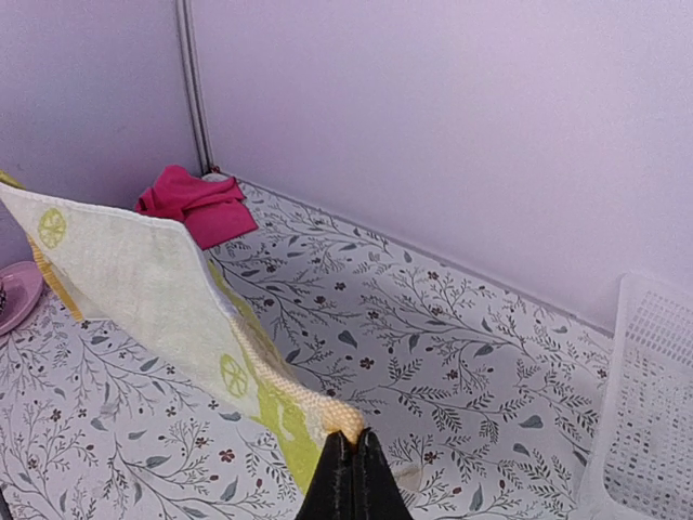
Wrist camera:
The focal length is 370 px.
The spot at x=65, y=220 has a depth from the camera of 16.7 centimeters.
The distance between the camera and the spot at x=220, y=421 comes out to 37.6 centimeters.
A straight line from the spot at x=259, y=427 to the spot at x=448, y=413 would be 21.4 centimeters long.
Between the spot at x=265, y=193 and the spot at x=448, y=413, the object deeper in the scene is the spot at x=265, y=193.
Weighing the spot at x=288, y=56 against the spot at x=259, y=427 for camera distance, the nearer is the spot at x=259, y=427.
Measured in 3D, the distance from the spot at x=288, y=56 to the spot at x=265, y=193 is 29.5 centimeters.
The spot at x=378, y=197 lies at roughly 63.4 centimeters from the camera.
